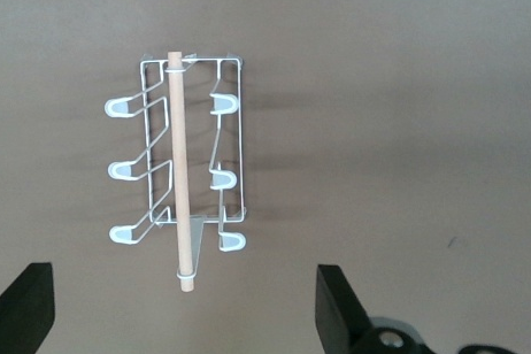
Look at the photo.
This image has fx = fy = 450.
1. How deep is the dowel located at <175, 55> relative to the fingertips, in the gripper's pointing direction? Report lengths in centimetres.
Around 27.2 centimetres.
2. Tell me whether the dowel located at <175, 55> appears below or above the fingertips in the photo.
Above.
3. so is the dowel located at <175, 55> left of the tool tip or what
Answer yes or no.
Yes.
